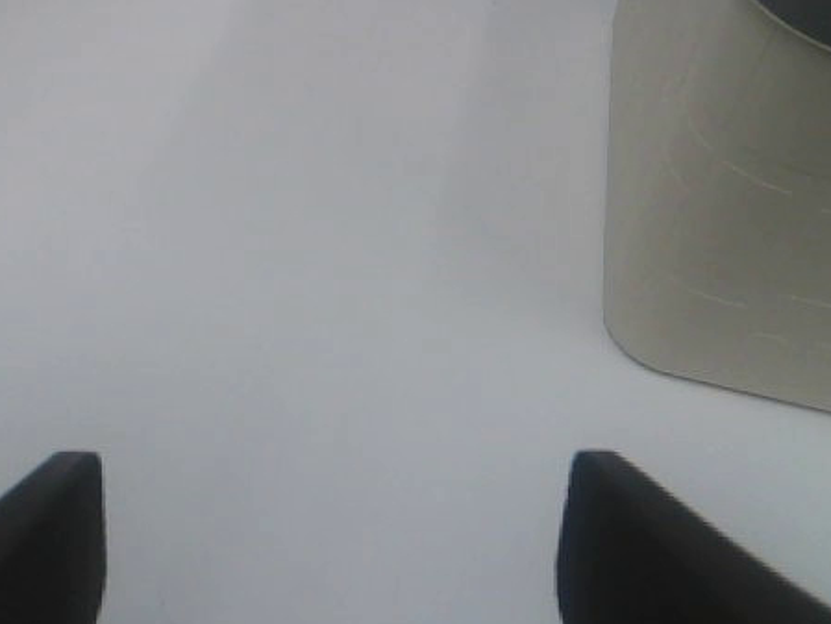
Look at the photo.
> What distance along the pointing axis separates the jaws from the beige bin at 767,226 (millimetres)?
Close to 228 mm.
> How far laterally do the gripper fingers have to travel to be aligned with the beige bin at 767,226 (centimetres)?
Something like 16.7 cm to the right.
